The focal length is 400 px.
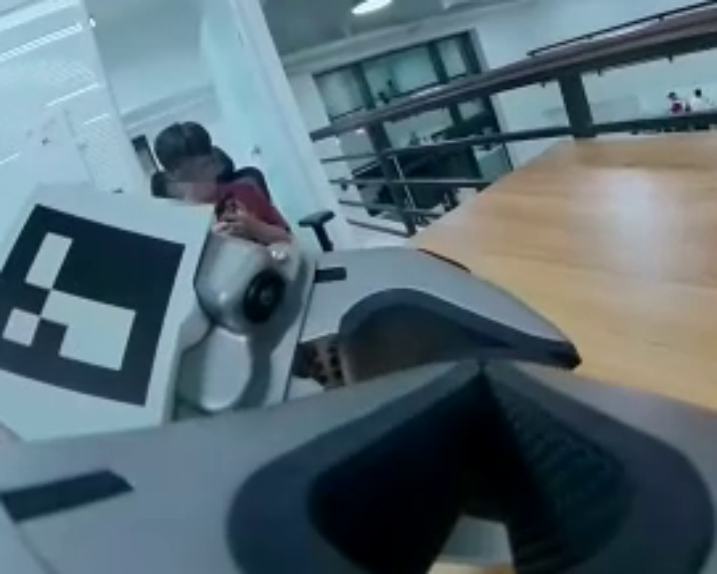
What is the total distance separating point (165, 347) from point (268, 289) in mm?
37

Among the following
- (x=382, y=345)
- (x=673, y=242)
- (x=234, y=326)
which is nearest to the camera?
(x=234, y=326)

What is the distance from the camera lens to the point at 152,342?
0.118 meters

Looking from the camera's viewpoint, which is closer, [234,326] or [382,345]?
[234,326]

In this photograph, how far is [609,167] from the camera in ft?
1.998

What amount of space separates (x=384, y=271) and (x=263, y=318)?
0.170ft

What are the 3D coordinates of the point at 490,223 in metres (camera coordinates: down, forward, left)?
(-0.101, 0.648, -0.220)

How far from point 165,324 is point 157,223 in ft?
0.111

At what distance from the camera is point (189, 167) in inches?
53.66

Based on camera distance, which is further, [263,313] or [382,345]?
[382,345]

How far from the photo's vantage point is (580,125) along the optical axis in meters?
0.904

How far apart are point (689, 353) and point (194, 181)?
1.454 metres

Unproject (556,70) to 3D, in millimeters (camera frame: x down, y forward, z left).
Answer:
(-567, 863, -515)

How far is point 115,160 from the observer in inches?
93.16

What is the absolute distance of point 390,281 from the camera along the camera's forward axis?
0.163 meters

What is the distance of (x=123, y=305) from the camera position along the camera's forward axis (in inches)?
4.72

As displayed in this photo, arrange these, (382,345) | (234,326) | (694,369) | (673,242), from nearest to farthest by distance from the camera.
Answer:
(234,326) < (382,345) < (694,369) < (673,242)

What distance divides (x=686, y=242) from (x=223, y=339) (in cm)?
46.5

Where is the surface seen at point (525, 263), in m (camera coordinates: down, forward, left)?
(-0.024, 0.498, -0.215)

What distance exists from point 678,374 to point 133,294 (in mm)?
343

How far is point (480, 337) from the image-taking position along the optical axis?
158 mm

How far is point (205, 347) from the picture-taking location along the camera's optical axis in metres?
0.135

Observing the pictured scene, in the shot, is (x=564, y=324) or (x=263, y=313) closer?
(x=263, y=313)
